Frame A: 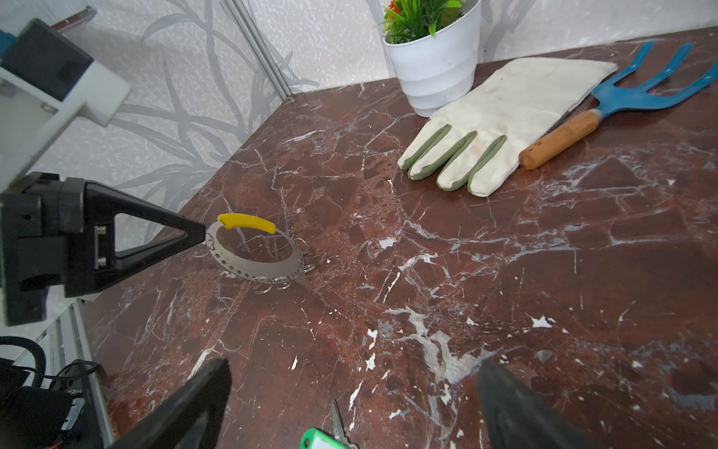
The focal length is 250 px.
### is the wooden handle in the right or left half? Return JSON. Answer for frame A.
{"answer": "right"}

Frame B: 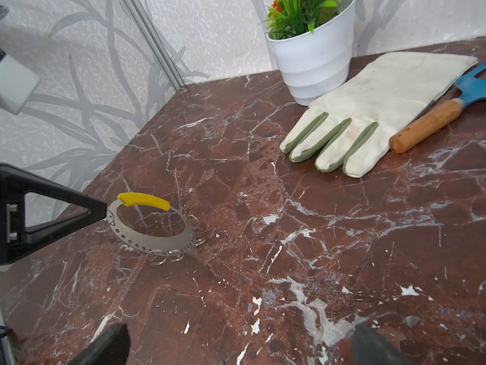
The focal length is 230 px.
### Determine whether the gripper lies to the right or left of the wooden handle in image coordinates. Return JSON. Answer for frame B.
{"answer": "left"}

